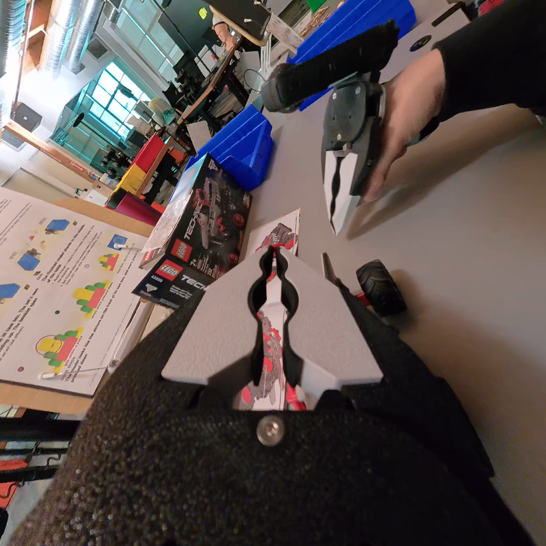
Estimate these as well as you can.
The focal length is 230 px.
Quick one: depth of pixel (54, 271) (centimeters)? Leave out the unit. 38.7
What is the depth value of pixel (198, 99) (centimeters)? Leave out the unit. 265.5
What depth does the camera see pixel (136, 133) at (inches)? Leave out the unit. 196.6
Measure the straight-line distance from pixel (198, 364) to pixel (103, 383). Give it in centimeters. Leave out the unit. 41.0
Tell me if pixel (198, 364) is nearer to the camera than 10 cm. Yes.
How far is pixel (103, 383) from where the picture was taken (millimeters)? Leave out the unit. 361
